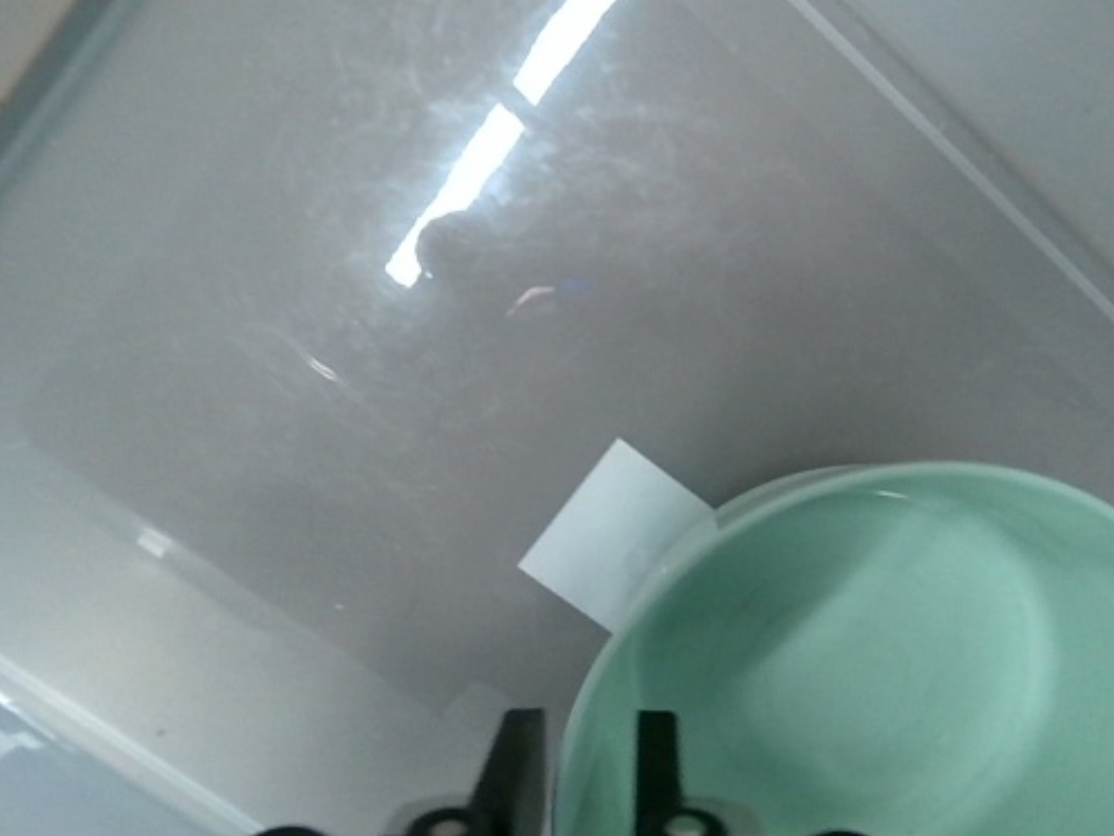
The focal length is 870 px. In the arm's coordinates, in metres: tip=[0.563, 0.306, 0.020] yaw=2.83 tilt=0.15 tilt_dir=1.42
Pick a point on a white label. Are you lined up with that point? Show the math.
White label: pixel (610, 530)
Going straight down, the gripper lands at: (589, 761)
Offset right in the image ≈ 0.005 m
Offset up in the image ≈ 0.036 m
Image right, in the arm's axes = (cos(yaw), sin(yaw)) = (cos(2.83), sin(2.83)) = (-0.952, 0.307)
Image up, in the arm's axes = (-sin(yaw), cos(yaw)) = (-0.307, -0.952)
Move = offset right × image right + offset up × image up = 0.005 × (-0.952, 0.307) + 0.036 × (-0.307, -0.952) = (-0.016, -0.033) m
Target = tip + move = (0.563, 0.306) + (-0.016, -0.033) = (0.547, 0.273) m
Length of the move = √((-0.016)² + (-0.033)²) = 0.037 m
Lined up (within 0.02 m)? 0.037 ≥ 0.02, so no
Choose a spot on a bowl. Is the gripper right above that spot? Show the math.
Bowl: pixel (926, 716)
Going straight down, the gripper lands at: (589, 761)
Offset right in the image ≈ 0.075 m
Offset up in the image ≈ -0.011 m (measured parallel to the ground, though from here the point appears above the landing spot)
Image right, in the arm's axes = (cos(yaw), sin(yaw)) = (cos(2.83), sin(2.83)) = (-0.952, 0.307)
Image up, in the arm's axes = (-sin(yaw), cos(yaw)) = (-0.307, -0.952)
Move = offset right × image right + offset up × image up = 0.075 × (-0.952, 0.307) + (-0.011) × (-0.307, -0.952) = (-0.068, 0.033) m
Target = tip + move = (0.563, 0.306) + (-0.068, 0.033) = (0.495, 0.339) m
Length of the move = √((-0.068)² + 0.033²) = 0.076 m
Lined up (within 0.02 m)? 0.076 ≥ 0.02, so no
